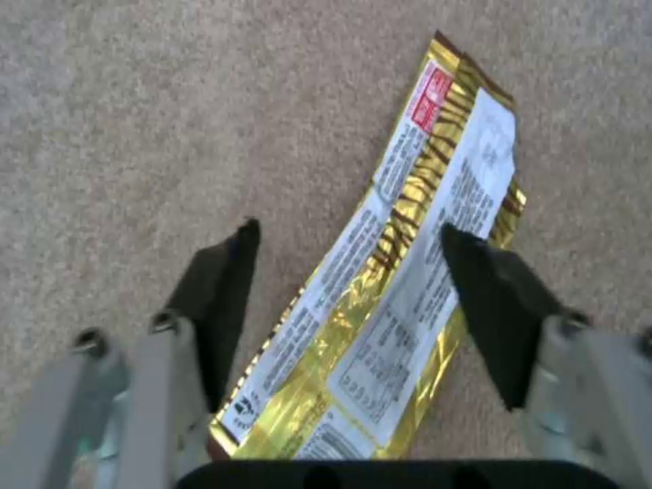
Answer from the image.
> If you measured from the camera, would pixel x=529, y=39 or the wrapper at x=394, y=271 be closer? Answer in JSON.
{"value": "wrapper at x=394, y=271"}
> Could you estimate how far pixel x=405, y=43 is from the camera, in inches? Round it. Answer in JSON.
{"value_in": 8}
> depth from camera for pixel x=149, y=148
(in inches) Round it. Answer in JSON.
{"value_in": 7}
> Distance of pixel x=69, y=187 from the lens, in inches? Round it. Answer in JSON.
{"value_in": 7}
